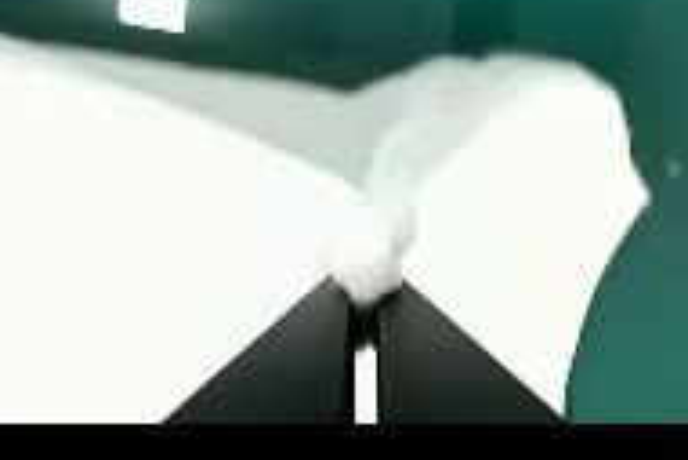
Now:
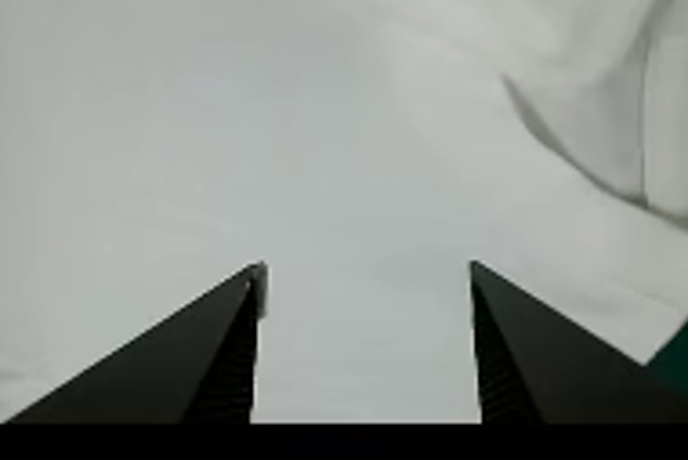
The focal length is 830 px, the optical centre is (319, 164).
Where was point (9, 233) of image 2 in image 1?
out of view
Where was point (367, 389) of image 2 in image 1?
out of view
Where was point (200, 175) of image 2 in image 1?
out of view
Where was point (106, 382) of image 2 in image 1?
on the gripper
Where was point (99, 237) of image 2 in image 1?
out of view
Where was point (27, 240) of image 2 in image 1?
out of view
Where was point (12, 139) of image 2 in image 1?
out of view
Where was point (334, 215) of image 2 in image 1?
out of view
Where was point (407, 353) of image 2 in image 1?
out of view
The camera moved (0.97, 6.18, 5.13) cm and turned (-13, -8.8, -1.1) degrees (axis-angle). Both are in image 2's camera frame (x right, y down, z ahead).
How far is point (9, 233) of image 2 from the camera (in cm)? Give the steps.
Same point in image 1: out of view, so can't triangulate
Depth ~ 34.8 cm
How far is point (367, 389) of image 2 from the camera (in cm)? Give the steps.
Same point in image 1: out of view, so can't triangulate
Depth ~ 32.8 cm
